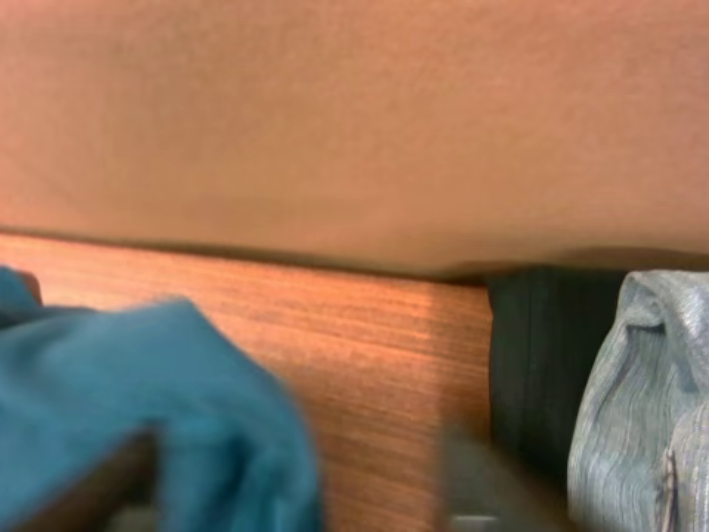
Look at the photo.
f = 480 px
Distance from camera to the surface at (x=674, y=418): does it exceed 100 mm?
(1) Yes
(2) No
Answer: (1)
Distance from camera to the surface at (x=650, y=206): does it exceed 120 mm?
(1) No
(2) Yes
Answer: (2)
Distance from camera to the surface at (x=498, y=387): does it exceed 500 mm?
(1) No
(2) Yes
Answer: (1)
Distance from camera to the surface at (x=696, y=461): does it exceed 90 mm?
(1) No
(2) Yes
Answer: (2)
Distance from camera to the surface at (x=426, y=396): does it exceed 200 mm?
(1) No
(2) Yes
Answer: (2)
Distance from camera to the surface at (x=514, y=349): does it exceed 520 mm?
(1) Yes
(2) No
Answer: (2)
